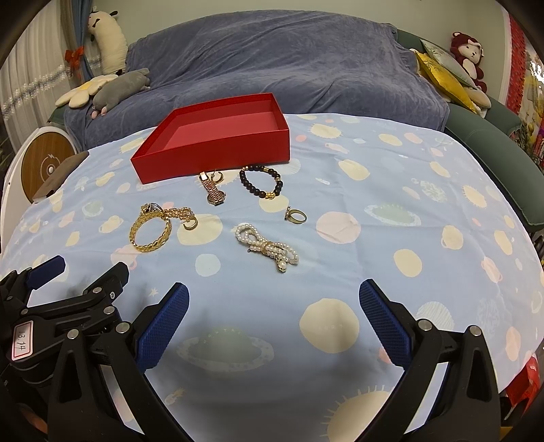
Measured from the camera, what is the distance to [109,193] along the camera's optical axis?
0.28 metres

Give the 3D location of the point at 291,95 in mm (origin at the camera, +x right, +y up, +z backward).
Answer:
(82, 525, -765)

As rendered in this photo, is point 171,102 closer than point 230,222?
No

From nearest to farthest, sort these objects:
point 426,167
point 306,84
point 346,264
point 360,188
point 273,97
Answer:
1. point 346,264
2. point 360,188
3. point 426,167
4. point 273,97
5. point 306,84

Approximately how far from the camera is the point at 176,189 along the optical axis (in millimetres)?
271

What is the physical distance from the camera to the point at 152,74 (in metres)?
1.04

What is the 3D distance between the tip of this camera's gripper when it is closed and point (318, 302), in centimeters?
5.6

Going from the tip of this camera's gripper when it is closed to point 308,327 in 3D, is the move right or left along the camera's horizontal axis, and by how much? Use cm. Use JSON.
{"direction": "right", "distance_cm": 2.7}

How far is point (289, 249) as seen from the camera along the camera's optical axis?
0.20m

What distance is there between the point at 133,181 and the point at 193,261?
22.1 cm

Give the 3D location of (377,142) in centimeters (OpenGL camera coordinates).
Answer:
(20.2, 15.0, -34.5)

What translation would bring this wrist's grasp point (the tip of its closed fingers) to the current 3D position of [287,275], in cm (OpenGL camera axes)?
(1.2, -1.1, -5.0)

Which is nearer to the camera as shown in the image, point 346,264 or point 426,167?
point 346,264

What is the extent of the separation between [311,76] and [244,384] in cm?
108.2

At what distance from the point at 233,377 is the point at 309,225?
0.533 feet

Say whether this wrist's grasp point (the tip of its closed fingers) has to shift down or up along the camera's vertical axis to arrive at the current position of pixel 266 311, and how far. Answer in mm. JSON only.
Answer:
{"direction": "down", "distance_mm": 36}

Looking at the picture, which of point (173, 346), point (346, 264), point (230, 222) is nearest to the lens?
point (173, 346)

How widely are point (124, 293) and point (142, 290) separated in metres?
0.02

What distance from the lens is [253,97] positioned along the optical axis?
0.42 m

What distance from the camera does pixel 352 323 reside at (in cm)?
14.4

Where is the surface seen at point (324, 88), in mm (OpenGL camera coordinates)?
(227, 573, -754)

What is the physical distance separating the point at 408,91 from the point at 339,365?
118.0 centimetres

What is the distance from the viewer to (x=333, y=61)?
0.92 metres

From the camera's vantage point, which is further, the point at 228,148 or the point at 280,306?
the point at 228,148

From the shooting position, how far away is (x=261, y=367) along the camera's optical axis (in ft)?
0.41

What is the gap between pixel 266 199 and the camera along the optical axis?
24.9cm

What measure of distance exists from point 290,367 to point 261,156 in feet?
0.83
